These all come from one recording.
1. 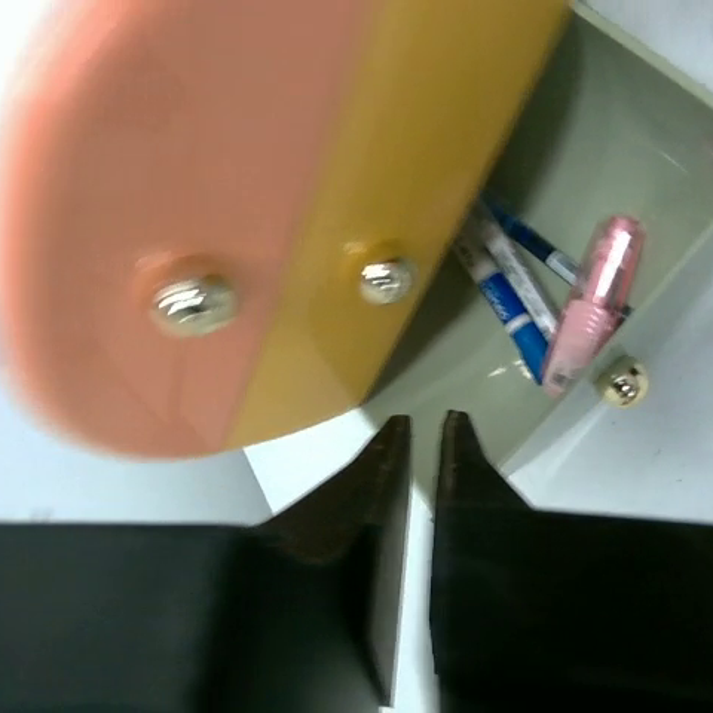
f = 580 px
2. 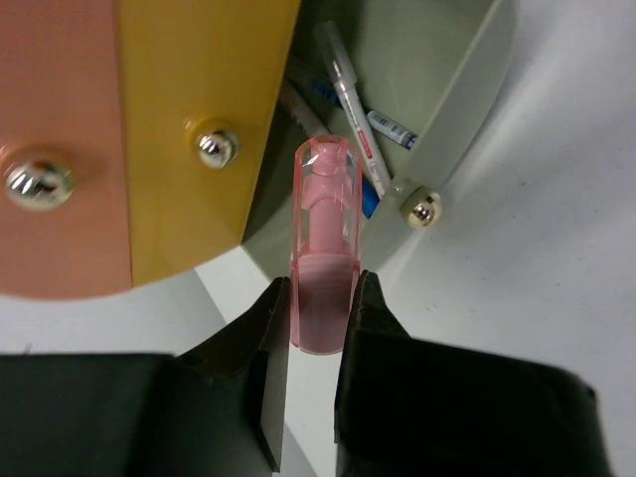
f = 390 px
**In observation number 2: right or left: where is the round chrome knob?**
right

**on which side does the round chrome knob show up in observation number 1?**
left

